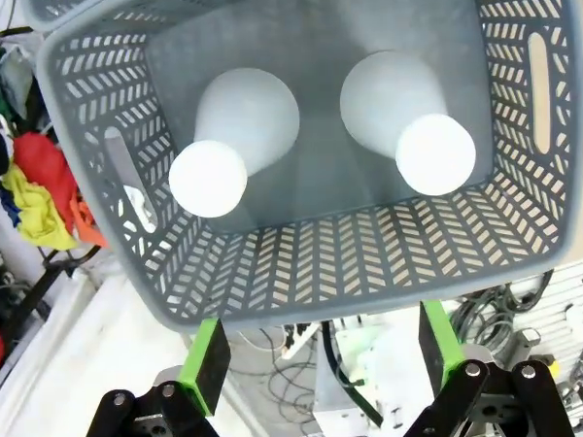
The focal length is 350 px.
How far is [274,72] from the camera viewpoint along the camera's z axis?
26.7 cm

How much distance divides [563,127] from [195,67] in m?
0.28

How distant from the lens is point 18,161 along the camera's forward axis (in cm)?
106.9

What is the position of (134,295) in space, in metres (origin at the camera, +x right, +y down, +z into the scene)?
(-0.689, 0.339, 1.423)

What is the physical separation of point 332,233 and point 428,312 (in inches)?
7.19

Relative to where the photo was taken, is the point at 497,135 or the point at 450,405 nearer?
the point at 450,405

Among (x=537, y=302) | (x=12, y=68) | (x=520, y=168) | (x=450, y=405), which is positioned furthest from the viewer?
(x=12, y=68)

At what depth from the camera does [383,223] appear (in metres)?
0.30

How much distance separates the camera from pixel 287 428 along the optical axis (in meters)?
2.09

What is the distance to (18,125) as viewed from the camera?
3.470 ft

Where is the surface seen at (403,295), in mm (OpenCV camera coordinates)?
(72, 50, 216)

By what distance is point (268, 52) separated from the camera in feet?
0.85

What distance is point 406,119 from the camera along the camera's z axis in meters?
0.17

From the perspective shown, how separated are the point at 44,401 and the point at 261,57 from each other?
1371 millimetres

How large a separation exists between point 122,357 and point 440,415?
1453 mm

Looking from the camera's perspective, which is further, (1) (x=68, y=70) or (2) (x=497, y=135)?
(2) (x=497, y=135)

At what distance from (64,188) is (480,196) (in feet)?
4.23

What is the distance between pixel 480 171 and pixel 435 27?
13.7 centimetres

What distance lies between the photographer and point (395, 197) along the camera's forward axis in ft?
1.03

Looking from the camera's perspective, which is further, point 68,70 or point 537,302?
point 537,302

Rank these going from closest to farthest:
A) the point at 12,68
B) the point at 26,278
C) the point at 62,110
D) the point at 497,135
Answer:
the point at 62,110 < the point at 497,135 < the point at 12,68 < the point at 26,278

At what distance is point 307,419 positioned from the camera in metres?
2.01

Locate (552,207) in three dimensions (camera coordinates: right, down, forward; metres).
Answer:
(0.183, -0.008, 0.200)
